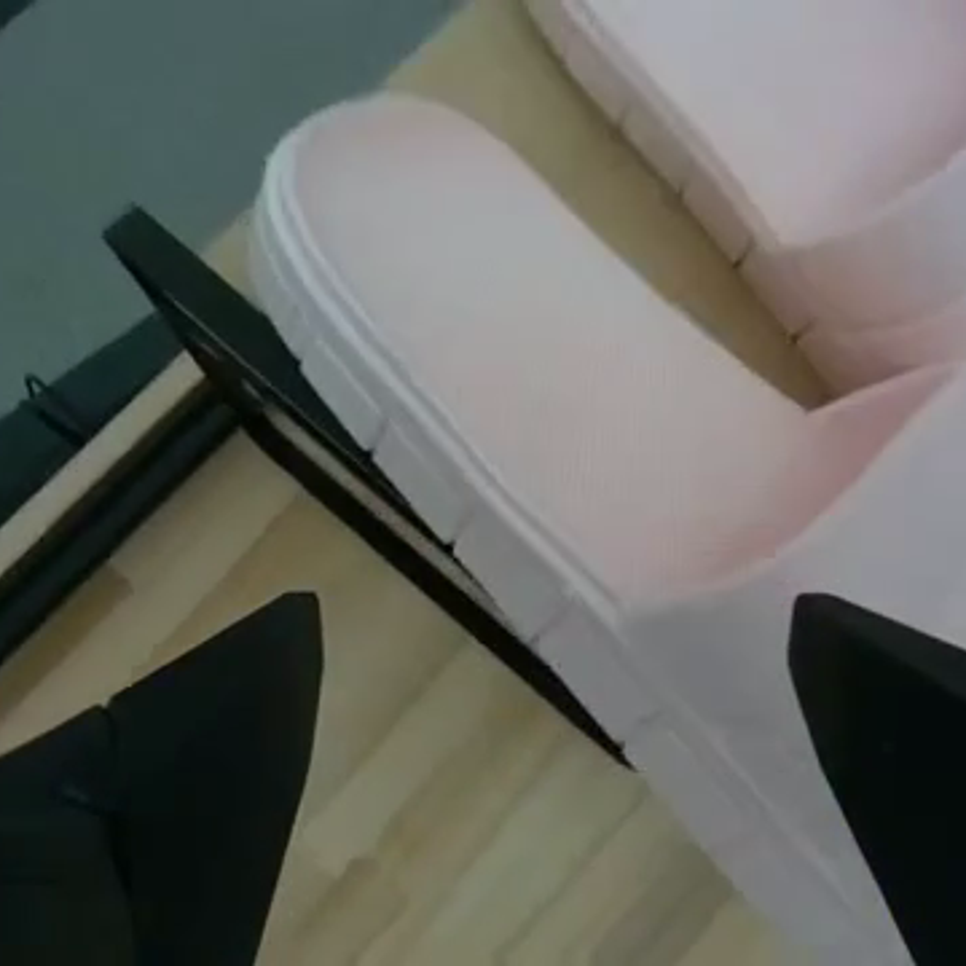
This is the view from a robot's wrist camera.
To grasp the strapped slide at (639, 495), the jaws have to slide right.
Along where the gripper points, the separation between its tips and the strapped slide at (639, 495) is 67 mm.
